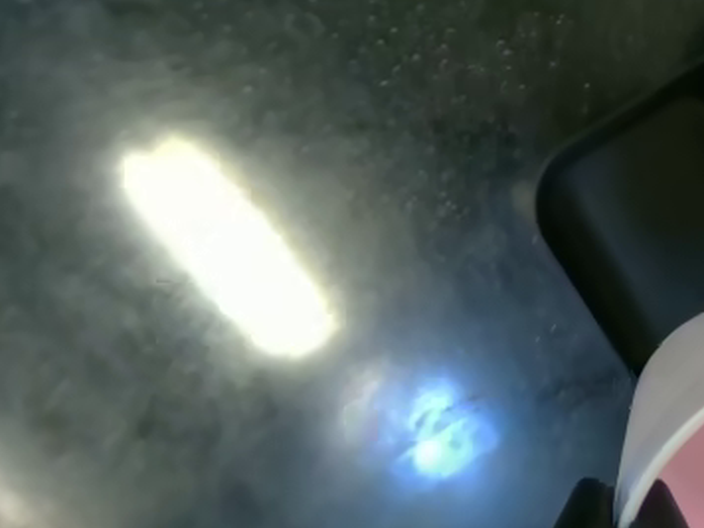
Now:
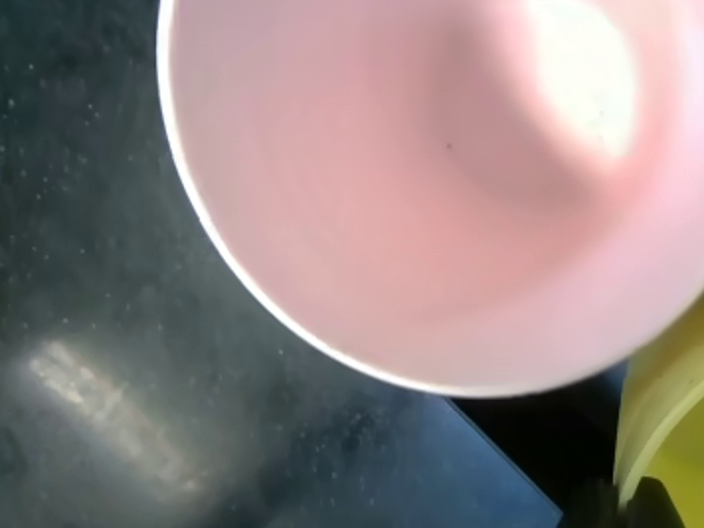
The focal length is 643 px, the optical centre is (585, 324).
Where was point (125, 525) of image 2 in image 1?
[290, 499]
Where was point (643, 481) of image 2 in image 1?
on the gripper
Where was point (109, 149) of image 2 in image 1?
[360, 200]
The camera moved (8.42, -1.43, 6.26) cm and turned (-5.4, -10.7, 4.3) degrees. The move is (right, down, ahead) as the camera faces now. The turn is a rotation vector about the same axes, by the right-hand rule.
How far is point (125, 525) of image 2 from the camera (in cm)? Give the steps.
In image 1: (290, 499)
Lens distortion: small
Without the rotation = (290, 499) rotated by (5.4, 10.7, -4.3) degrees = (440, 442)
Shift in x = 440 - 125 = 315 px
Pixels from centre = 440 - 585 = -145 px
Depth = (focal length · move right - pixels from centre · move ahead) / shift = (643 · 8.42 - (-145) · 6.26) / 315 = (5414.06 - (-907.7)) / 315 = 6321.76 / 315 = 20.1 cm
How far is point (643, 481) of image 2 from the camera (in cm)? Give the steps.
In image 1: it moves with the camera, so can't triangulate
Depth by eye ≈ 9.4 cm
